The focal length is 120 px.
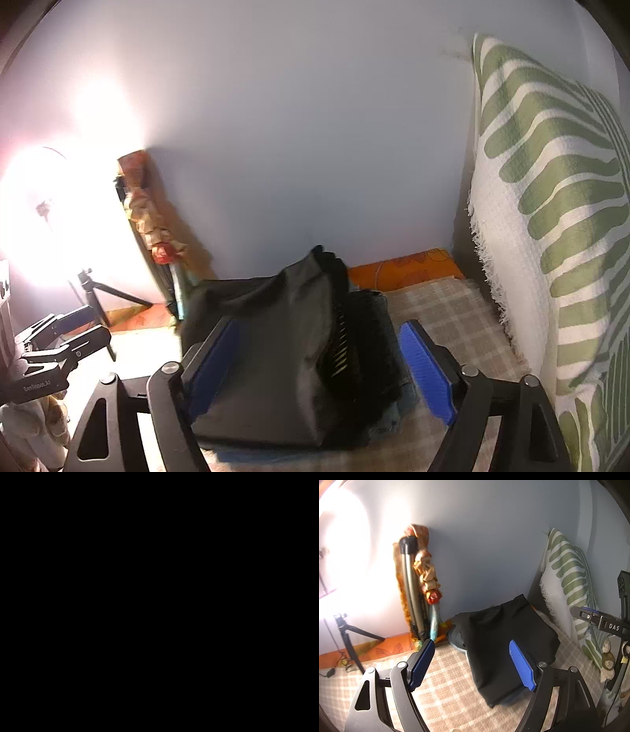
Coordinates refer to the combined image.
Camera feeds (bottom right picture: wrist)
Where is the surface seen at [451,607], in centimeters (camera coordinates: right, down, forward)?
(-6.8, -1.1, 36.9)

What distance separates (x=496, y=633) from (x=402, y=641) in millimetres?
270

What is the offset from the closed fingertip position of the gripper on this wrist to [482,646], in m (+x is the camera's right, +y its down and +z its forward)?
(0.020, 0.039, 0.109)

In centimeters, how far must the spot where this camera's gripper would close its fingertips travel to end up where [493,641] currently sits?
13.8

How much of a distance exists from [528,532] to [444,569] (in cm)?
32.4

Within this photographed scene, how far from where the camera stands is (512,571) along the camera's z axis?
411mm

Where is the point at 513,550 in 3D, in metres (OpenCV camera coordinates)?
(0.133, -0.200, 0.351)

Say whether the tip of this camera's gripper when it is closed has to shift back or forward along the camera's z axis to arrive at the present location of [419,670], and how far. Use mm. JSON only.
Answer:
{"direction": "back", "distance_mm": 55}

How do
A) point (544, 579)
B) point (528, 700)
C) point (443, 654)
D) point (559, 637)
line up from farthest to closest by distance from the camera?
point (544, 579)
point (559, 637)
point (443, 654)
point (528, 700)

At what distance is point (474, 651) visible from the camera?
0.227 m

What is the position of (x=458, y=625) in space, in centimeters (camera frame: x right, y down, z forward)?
(-3.3, 3.4, 26.9)

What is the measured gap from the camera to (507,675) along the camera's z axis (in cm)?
20.7

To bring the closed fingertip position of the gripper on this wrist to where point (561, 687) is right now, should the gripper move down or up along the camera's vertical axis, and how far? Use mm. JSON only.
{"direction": "down", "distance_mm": 18}

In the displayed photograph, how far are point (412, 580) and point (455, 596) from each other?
0.164 meters

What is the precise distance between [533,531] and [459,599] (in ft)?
1.206

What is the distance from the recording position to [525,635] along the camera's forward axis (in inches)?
10.24

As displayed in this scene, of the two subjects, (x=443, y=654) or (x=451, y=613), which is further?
(x=451, y=613)

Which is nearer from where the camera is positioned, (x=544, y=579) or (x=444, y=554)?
(x=444, y=554)

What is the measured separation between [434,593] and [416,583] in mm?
43

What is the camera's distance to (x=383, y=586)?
213mm

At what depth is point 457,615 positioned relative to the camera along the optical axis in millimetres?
287

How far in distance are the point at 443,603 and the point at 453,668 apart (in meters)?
0.183

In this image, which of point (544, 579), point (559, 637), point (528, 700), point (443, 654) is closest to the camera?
point (528, 700)

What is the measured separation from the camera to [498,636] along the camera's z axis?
0.267m

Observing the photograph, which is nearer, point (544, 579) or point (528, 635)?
point (528, 635)

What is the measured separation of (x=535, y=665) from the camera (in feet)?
0.243

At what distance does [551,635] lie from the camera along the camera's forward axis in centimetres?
24.1
